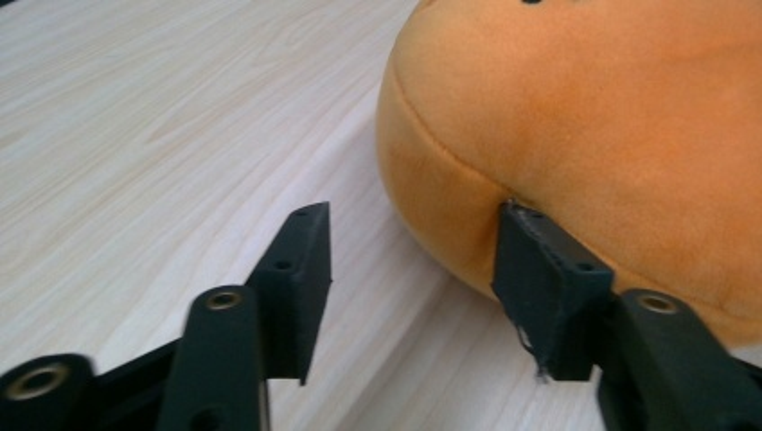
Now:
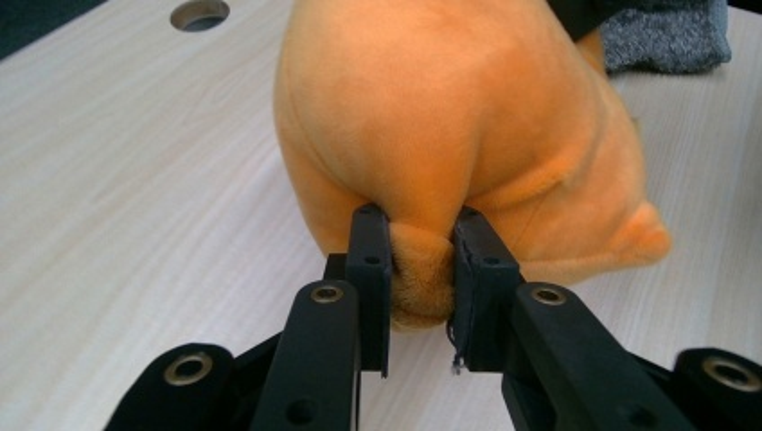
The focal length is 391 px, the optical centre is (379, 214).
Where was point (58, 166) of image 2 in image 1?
[109, 98]
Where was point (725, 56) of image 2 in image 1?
out of view
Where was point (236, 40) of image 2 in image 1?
out of view
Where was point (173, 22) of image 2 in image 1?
out of view
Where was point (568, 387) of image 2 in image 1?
on the gripper
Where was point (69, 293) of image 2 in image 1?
[115, 243]
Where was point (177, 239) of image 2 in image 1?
[245, 192]
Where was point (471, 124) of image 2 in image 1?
moved
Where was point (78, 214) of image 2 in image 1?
[129, 153]
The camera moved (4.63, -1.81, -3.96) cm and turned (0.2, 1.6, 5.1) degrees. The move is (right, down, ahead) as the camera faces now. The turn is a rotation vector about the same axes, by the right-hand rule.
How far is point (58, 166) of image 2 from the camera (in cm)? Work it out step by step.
Same point in image 1: (109, 98)
Lens distortion: small
With the camera's turn undone = (109, 98) rotated by (-0.2, -1.6, -5.1) degrees = (83, 123)
Parallax in y = 123 - 166 = -43 px
Pixels from centre = 123 - 214 = -91 px
Depth = (focal length · move down - pixels from centre · move ahead) / parallax = (391 · (-1.81) - (-91) · (-3.96)) / (-43) = (-707.71 - 360.36) / (-43) = -1068.07 / (-43) = 24.8 cm
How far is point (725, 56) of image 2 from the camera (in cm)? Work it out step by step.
Same point in image 1: out of view, so can't triangulate
Estimated depth ≈ 27.6 cm
